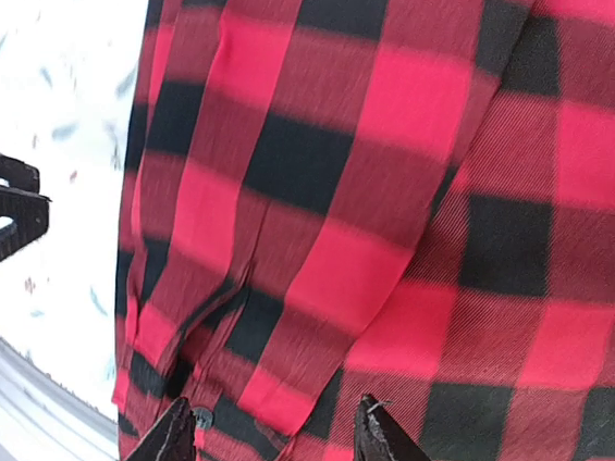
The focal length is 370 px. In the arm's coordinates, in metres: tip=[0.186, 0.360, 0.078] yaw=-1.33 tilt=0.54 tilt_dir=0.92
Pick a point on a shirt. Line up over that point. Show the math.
Shirt: at (369, 195)
Going straight down, the gripper lands at: (321, 344)
Offset right in the picture ≈ 0.019 m
Offset up in the picture ≈ 0.061 m
Picture right, in the arm's axes = (cos(yaw), sin(yaw)) = (cos(-1.33), sin(-1.33)) = (0.238, -0.971)
Picture up, in the arm's axes = (-sin(yaw), cos(yaw)) = (0.971, 0.238)
Move = offset right * picture right + offset up * picture up = 0.019 * (0.238, -0.971) + 0.061 * (0.971, 0.238) = (0.064, -0.004) m
Target = tip + move = (0.186, 0.360) + (0.064, -0.004) = (0.250, 0.356) m
Length of the move = sqrt(0.064^2 + (-0.004)^2) = 0.064 m
Lined up before moving (within 0.02 m)? 0.064 >= 0.02, so no
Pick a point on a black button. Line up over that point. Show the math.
Black button: at (207, 425)
Going straight down, the gripper lands at: (321, 344)
Offset right in the picture ≈ -0.055 m
Offset up in the picture ≈ -0.048 m
Picture right, in the arm's axes = (cos(yaw), sin(yaw)) = (cos(-1.33), sin(-1.33)) = (0.238, -0.971)
Picture up, in the arm's axes = (-sin(yaw), cos(yaw)) = (0.971, 0.238)
Move = offset right * picture right + offset up * picture up = -0.055 * (0.238, -0.971) + (-0.048) * (0.971, 0.238) = (-0.060, 0.042) m
Target = tip + move = (0.186, 0.360) + (-0.060, 0.042) = (0.126, 0.402) m
Length of the move = sqrt((-0.060)^2 + 0.042^2) = 0.073 m
Lined up before moving (within 0.02 m)? 0.073 >= 0.02, so no
